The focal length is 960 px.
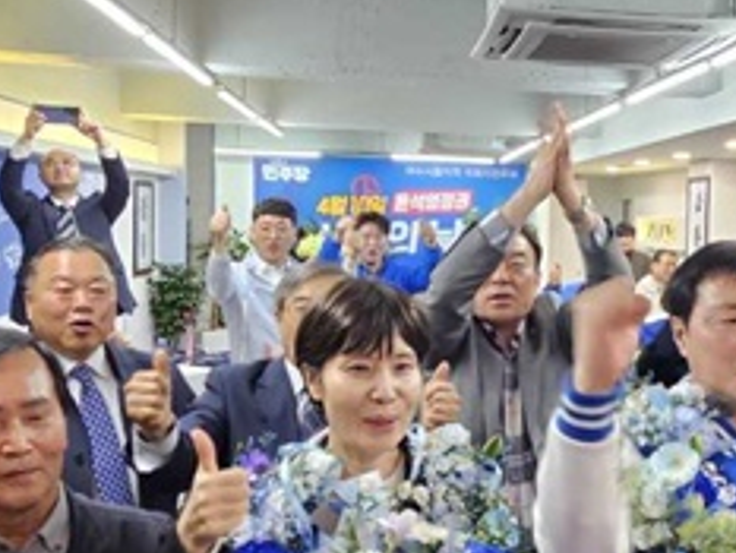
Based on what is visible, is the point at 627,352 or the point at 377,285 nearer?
the point at 627,352

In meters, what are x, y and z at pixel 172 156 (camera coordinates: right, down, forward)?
(-2.24, -1.47, 12.57)

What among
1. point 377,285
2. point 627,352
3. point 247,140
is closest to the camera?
point 627,352

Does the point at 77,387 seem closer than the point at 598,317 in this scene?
No

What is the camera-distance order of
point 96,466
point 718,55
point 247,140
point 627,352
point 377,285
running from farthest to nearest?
point 247,140 → point 718,55 → point 96,466 → point 377,285 → point 627,352

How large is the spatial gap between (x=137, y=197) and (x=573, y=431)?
1045 centimetres

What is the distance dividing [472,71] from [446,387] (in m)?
5.85

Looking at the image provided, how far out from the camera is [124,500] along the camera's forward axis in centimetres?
262

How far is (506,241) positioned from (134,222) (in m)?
9.04

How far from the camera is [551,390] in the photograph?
269 cm

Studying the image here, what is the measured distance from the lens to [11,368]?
1.64 meters

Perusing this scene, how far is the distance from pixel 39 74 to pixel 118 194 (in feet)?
15.0

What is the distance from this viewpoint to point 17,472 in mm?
1592

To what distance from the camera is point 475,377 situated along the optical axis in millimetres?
2711

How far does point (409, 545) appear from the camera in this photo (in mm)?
1426

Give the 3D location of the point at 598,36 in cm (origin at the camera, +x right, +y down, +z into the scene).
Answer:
(131, -137, 528)

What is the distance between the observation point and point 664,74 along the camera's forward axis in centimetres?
590

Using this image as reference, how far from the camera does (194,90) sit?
35.8 ft

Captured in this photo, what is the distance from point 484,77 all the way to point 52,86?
387 centimetres

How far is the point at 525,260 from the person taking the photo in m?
2.68

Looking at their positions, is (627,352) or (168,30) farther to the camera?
(168,30)

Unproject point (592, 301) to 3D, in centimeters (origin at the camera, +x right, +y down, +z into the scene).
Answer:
(29, 3, 122)

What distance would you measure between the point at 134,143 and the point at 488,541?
34.8 feet
